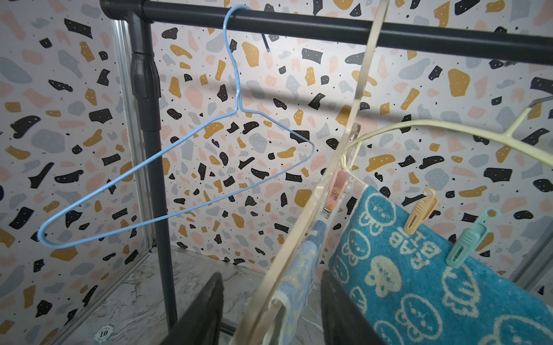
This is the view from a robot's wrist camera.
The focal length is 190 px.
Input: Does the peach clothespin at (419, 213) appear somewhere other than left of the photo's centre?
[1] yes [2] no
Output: 1
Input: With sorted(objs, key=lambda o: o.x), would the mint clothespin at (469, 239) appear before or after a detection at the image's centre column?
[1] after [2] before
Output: 1
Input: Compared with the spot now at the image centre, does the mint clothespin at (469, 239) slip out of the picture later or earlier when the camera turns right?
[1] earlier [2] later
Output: 2
